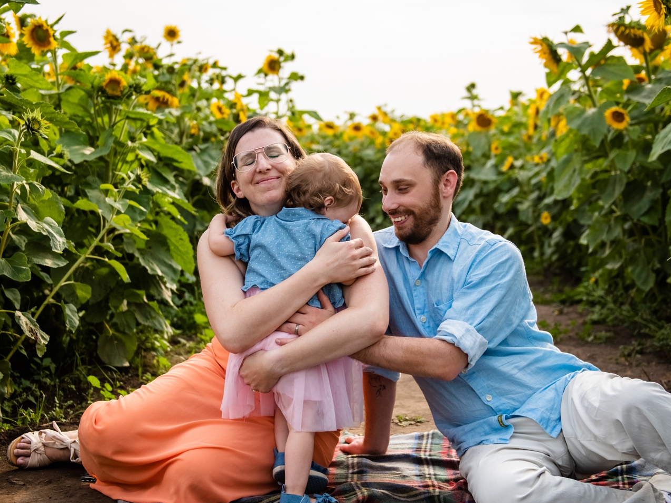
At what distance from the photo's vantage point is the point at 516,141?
7380 mm

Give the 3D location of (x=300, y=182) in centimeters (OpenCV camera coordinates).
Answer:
(-12, -24, 269)

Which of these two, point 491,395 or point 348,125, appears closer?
point 491,395

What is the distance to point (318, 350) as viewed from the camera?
2.50 meters

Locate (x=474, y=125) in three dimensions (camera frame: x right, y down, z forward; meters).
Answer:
(1.32, -1.20, 7.48)

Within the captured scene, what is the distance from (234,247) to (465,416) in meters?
0.99

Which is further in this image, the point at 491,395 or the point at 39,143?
the point at 39,143

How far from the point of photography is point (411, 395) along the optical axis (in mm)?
4285

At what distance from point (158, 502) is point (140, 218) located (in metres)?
1.71

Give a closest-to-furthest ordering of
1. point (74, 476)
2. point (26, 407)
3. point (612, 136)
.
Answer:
1. point (74, 476)
2. point (26, 407)
3. point (612, 136)

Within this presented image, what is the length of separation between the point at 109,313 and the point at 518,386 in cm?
223

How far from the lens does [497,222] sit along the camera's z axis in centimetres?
768

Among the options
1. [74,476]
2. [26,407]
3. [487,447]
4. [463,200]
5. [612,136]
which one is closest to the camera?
[487,447]

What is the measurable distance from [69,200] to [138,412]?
1481mm

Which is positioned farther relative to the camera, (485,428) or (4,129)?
(4,129)

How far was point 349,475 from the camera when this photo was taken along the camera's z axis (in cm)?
297

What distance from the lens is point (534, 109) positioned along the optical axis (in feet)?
21.6

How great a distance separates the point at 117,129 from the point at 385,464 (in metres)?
2.19

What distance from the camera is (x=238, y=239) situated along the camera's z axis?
274 centimetres

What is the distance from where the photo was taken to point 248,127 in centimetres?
288

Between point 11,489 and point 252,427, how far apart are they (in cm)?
93

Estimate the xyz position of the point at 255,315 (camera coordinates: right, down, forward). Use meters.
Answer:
(-0.26, 0.21, 2.53)

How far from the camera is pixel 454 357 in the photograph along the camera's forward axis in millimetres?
2525
